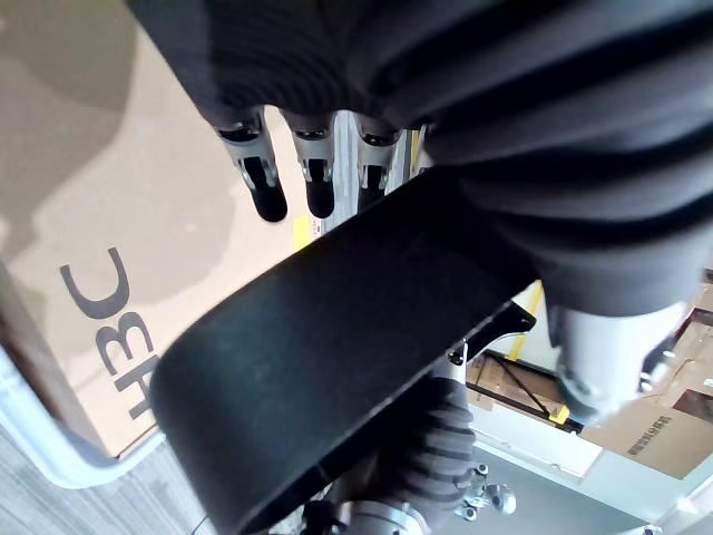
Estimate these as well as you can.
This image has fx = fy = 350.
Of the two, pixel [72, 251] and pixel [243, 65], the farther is pixel [72, 251].
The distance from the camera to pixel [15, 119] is 19cm.
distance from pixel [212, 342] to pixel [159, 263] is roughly 24cm
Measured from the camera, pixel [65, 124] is 21cm away.
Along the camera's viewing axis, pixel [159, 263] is 29cm out.
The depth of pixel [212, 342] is 9cm.
